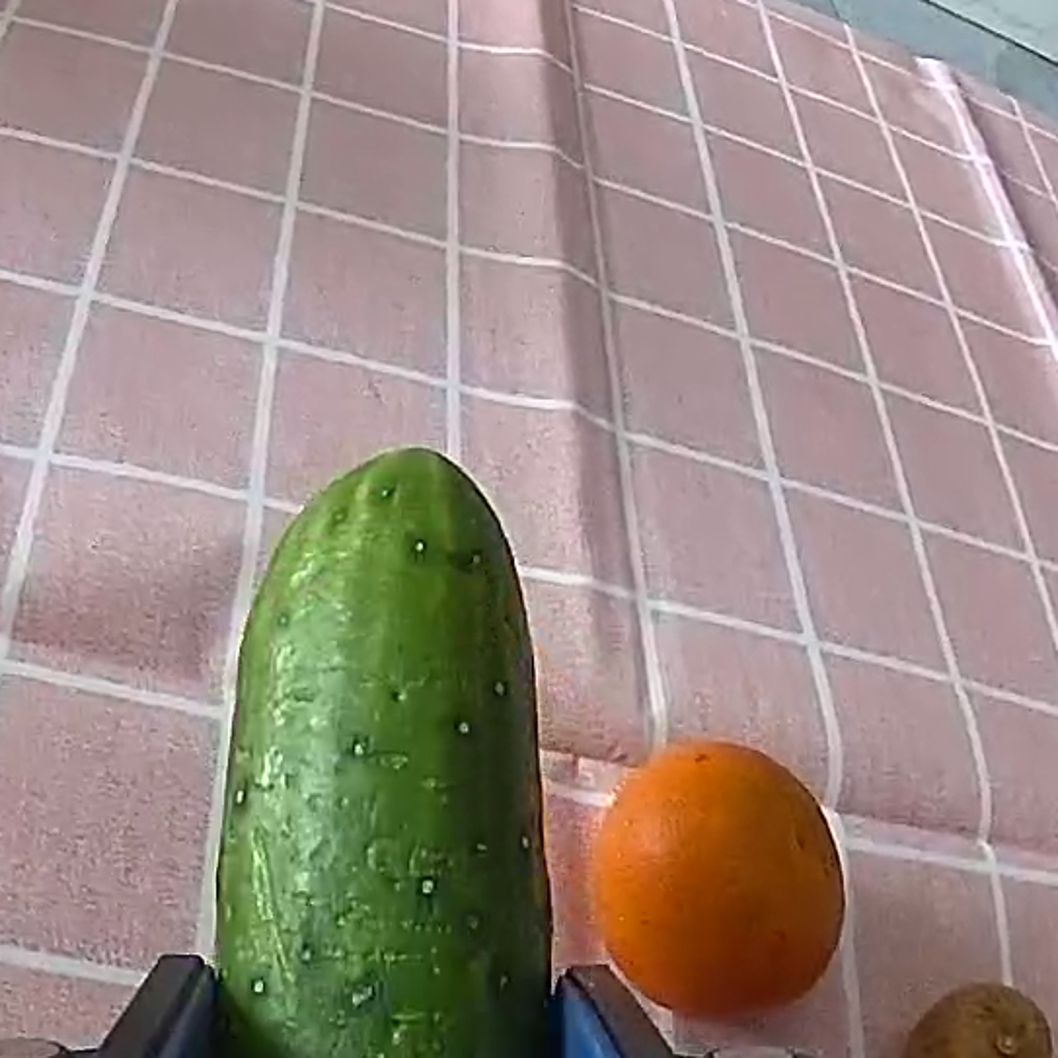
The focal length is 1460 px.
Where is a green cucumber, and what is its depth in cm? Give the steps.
Pixel: (386, 916)
Endpoints: (216, 935), (551, 917)
Size in the image = √((551 − 216)² + (935 − 917)²) = 335 px
Physical size ≈ 3.4 cm
Distance from the camera = focal length × physical size ÷ size in the image = 1460 × 3.4 ÷ 335 = 14.8 cm
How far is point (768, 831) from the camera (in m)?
0.21
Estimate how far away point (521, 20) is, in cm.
38.9
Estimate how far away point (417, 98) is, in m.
0.36
